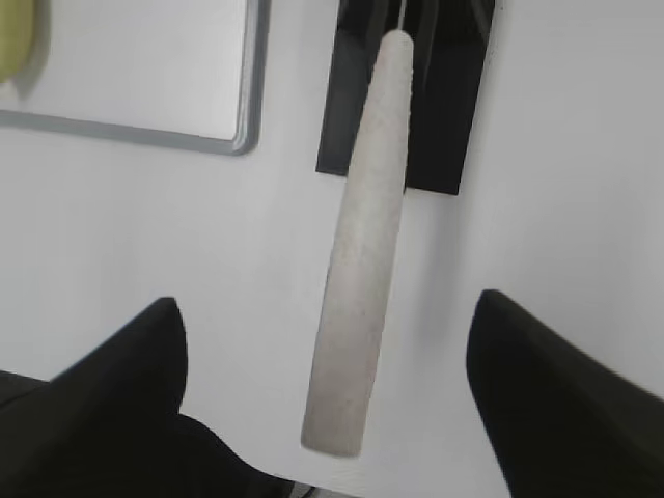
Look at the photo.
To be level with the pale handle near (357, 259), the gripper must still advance 2.8 centimeters.
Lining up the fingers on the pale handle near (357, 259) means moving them 0.9 centimeters to the right and 0.5 centimeters up.
